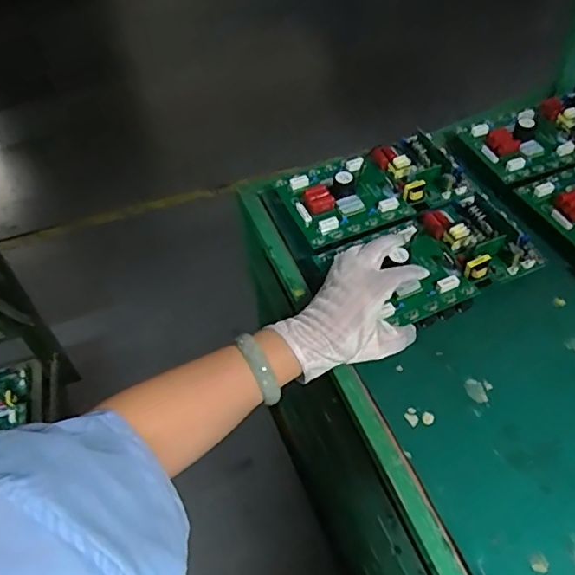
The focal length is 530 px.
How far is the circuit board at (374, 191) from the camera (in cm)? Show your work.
Edge pixels: (290, 217), (453, 158)
Physical span: about 21.2 cm
Span in pixels = sqrt((453 - 290)^2 + (217 - 158)^2) = 173 px
Distance from the camera = focal length * physical span / span in pixels = 530 * 21.2 / 173 = 64.9 cm
